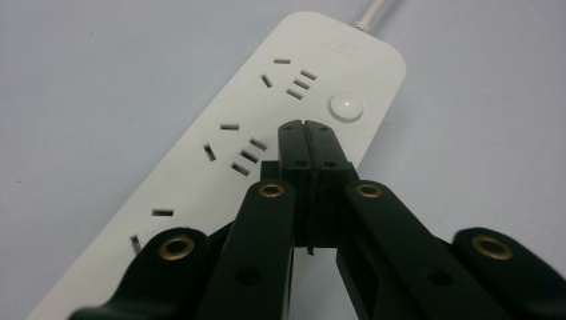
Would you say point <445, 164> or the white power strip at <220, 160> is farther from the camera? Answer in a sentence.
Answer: Between the white power strip at <220, 160> and point <445, 164>, the one that lies farther from the camera is point <445, 164>.
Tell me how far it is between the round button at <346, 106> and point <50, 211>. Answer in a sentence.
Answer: Measured in 3D, the distance from the round button at <346, 106> to point <50, 211> is 6 inches.
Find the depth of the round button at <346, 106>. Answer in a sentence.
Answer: Relative to the camera, the round button at <346, 106> sits at a depth of 5 inches.
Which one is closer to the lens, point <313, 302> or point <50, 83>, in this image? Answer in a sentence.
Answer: From the camera's viewpoint, the closer of point <313, 302> and point <50, 83> is point <313, 302>.
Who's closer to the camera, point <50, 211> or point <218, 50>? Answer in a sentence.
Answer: When point <50, 211> and point <218, 50> are compared by distance to the camera, the closer is point <50, 211>.
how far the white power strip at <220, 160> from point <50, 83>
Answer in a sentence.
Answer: The segment joining the white power strip at <220, 160> and point <50, 83> has a length of 5 inches.
